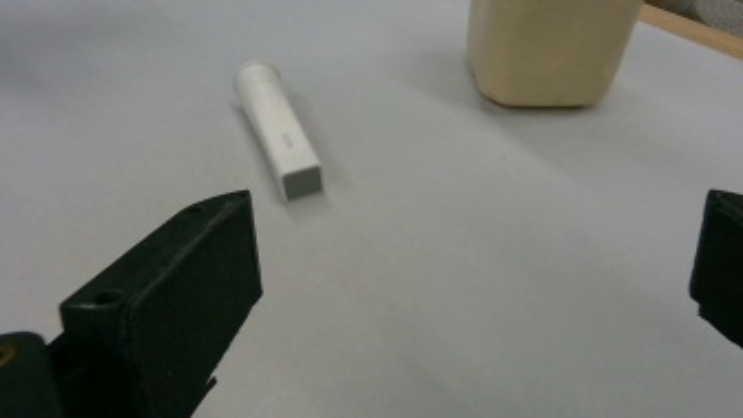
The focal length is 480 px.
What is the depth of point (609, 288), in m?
0.200
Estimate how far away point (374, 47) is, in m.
0.333
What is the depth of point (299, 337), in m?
0.175
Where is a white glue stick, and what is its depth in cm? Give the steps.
Pixel: (288, 149)
Edge pixels: (260, 137), (297, 121)
Span in the image = sqrt((297 - 260)^2 + (137 - 121)^2) = 40 px
Real span: about 1.9 cm
Distance = focal length * real span / span in the image = 480 * 1.9 / 40 = 22.8 cm
